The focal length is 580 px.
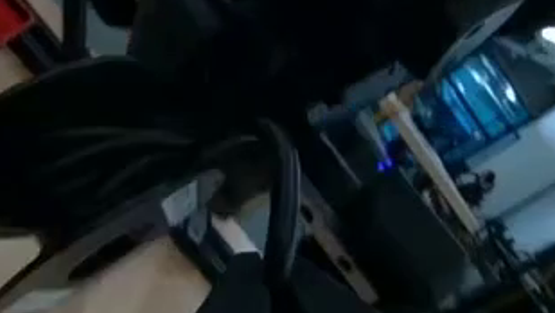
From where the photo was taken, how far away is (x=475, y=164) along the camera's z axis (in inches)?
184.97

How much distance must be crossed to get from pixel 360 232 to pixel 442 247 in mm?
24

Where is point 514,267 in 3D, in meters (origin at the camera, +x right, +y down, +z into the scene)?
(1.486, 0.704, 3.834)

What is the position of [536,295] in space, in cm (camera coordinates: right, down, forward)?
(152.6, 83.3, 360.7)

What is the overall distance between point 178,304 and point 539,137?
4.55m

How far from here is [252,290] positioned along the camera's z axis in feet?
0.28

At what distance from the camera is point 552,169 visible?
4.60 metres

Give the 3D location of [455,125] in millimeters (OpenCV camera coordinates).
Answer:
(1373, -240, 4749)

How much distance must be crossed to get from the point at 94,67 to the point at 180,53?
0.06 meters

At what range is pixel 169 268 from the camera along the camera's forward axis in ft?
2.02

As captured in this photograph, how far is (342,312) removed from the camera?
0.262 ft

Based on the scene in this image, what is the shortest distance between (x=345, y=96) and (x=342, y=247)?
1.89 inches

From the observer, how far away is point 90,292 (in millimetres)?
483

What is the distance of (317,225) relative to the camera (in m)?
0.19

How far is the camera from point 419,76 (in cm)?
18.2

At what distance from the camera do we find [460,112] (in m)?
4.75

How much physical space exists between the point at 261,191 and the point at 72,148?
0.263ft

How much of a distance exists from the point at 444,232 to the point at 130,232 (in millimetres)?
93
